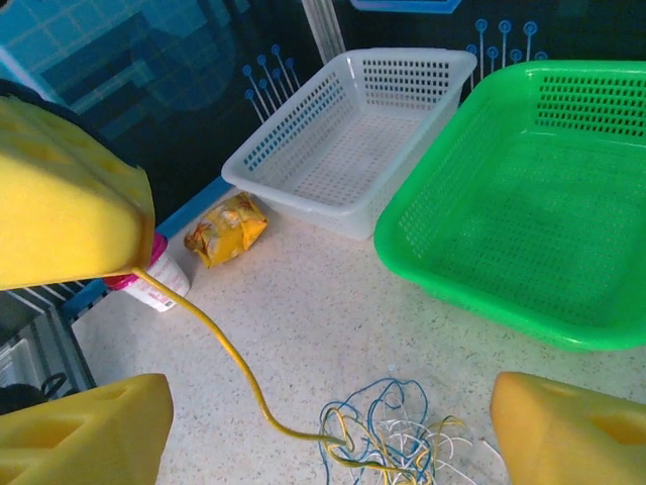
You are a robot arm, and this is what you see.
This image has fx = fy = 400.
How wide is the yellow snack packet, for grasping purposes? Answer: Approx. 0.115 m.
The white basket @ (333,156) vs the green basket @ (517,221), which is nearer the lens? Answer: The green basket.
distance the green basket @ (517,221) and the white basket @ (333,156) Answer: Approx. 0.327 m.
